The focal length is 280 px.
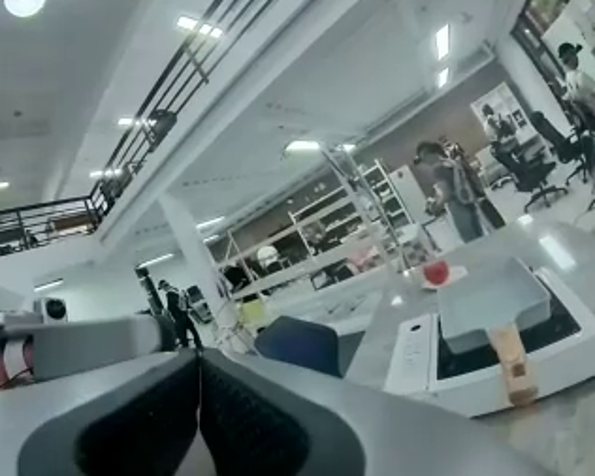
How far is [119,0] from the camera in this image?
2.441m

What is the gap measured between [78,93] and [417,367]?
535.8cm

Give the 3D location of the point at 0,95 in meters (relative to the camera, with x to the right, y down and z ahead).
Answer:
(-4.343, -2.190, 2.396)

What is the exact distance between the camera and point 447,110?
5680 millimetres

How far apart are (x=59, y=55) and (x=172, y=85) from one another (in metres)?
2.131

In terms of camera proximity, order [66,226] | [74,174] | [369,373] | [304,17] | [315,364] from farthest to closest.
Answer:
[74,174] → [66,226] → [304,17] → [315,364] → [369,373]

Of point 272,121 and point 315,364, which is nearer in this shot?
point 315,364

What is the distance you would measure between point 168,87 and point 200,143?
38.18 inches

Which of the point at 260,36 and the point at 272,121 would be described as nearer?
the point at 260,36

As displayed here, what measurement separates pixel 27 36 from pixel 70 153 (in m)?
2.607

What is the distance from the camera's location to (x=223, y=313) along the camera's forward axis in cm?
302.3

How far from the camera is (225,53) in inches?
92.88

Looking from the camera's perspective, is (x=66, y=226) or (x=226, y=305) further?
(x=66, y=226)

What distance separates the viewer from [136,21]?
2686 millimetres

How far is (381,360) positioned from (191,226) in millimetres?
2835

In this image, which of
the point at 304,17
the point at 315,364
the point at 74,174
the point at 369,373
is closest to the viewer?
the point at 369,373

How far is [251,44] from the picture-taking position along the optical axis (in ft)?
6.586

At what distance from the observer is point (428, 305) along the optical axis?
81.3cm

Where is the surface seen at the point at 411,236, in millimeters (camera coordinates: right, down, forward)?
(1134, -8, 2931)

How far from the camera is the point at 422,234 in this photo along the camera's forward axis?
10.107 ft

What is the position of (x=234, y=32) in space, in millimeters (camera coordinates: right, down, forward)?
(-480, -1952, 2270)

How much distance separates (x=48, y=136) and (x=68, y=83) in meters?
1.361

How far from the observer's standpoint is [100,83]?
3297mm
